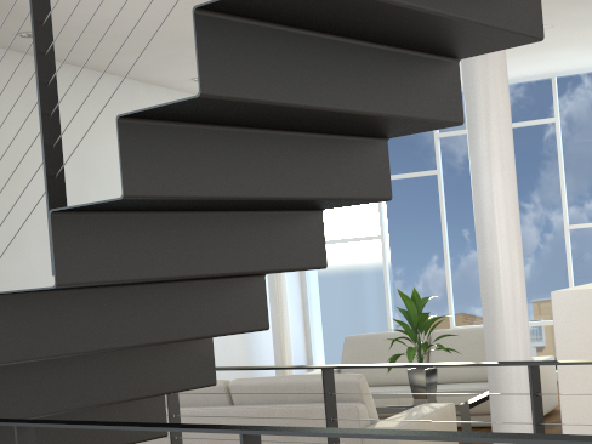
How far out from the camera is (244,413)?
15.0ft

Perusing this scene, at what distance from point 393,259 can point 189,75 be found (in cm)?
265

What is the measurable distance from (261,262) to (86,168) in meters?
4.11

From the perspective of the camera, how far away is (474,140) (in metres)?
3.50

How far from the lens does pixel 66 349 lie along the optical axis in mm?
2652

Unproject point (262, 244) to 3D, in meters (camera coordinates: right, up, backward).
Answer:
(-0.09, -0.06, -2.86)

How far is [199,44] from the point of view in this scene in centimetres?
206

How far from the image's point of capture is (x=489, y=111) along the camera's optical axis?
3471 millimetres

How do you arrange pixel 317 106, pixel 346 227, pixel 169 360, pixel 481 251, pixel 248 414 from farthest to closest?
pixel 346 227 > pixel 248 414 > pixel 481 251 > pixel 169 360 > pixel 317 106

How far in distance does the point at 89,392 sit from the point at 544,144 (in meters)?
6.21

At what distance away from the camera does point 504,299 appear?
3438 millimetres

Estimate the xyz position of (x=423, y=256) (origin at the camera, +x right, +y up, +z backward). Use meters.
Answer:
(1.07, -0.29, -8.95)

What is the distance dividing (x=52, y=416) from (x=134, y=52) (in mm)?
3698

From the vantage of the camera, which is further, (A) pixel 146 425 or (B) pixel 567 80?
(B) pixel 567 80

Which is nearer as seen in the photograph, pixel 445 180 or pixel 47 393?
pixel 47 393

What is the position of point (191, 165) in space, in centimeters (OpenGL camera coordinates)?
(-23, 12, -235)

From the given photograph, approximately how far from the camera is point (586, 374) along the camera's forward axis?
13.2 ft

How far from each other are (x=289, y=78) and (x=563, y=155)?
21.6ft

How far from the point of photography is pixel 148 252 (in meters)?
2.56

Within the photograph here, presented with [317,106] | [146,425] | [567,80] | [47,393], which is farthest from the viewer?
[567,80]

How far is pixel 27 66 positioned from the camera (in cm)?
635

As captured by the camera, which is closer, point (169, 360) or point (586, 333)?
point (169, 360)

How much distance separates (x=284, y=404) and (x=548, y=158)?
15.3 feet
